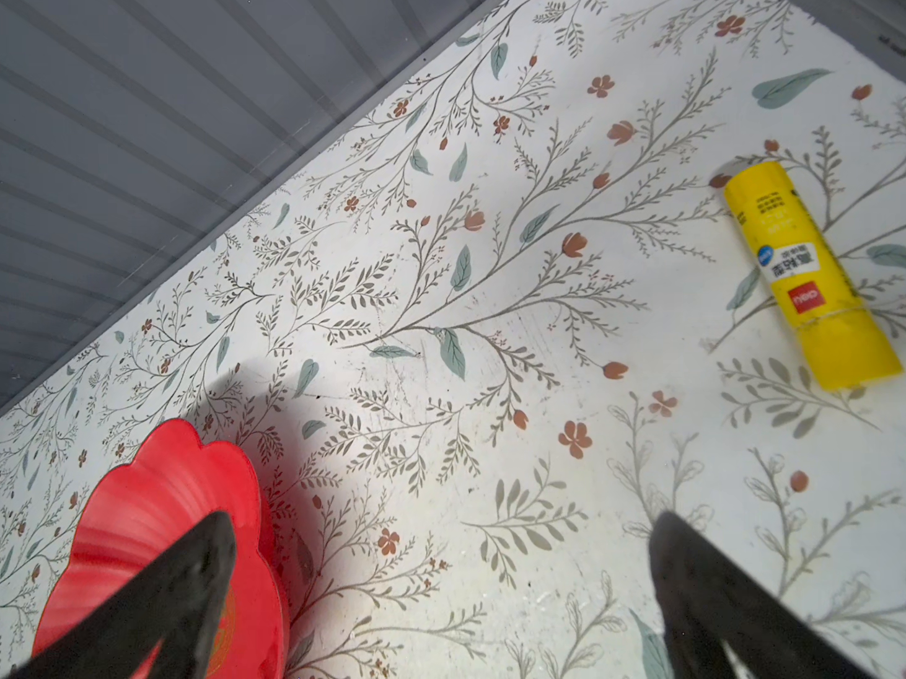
Does a forward move of 5cm leave the gripper's fingertips short of the yellow tube at x=809, y=277? Reply YES or NO. Answer: YES
Camera stays still; the yellow tube at x=809, y=277 moves. Right or left to be horizontally centred? Answer: left
Is the yellow tube at x=809, y=277 positioned on the right or on the left of the bowl at x=146, y=515, as seen in the image? Answer: right
To get the bowl at x=146, y=515 over to the yellow tube at x=809, y=277, would it have to move closer to the camera or farther from the camera? Answer: closer
